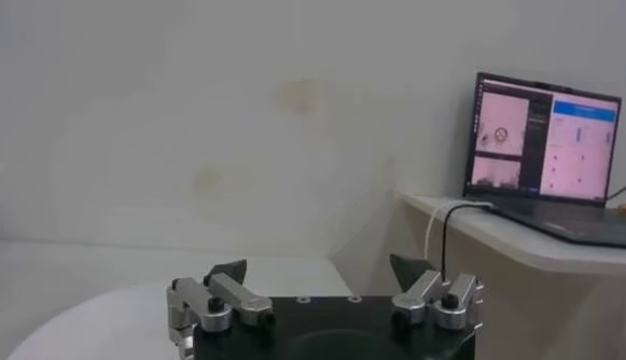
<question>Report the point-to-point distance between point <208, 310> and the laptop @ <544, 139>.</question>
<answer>Around 81.6 centimeters.</answer>
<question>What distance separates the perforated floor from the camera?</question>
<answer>I can't answer that: there isn't a perforated floor in the photo.</answer>
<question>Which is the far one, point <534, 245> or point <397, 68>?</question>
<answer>It's point <397, 68>.</answer>
